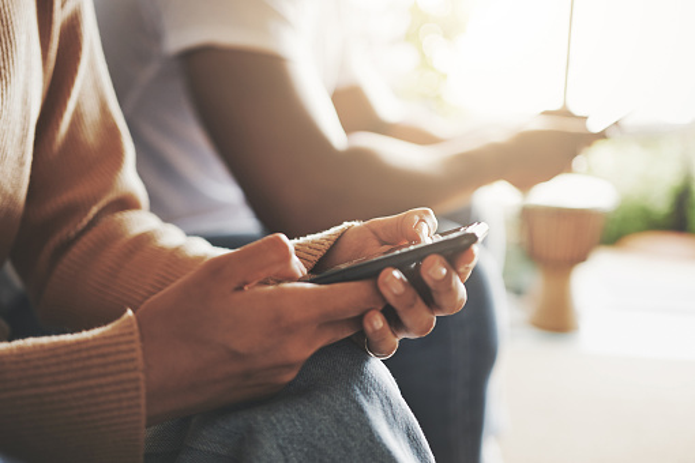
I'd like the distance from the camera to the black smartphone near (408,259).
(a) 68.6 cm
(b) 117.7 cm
a
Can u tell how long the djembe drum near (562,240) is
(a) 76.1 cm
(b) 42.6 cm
b
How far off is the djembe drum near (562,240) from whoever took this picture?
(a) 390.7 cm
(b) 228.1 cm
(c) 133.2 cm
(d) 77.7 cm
b
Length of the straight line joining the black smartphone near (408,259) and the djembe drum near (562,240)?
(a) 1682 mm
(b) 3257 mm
a
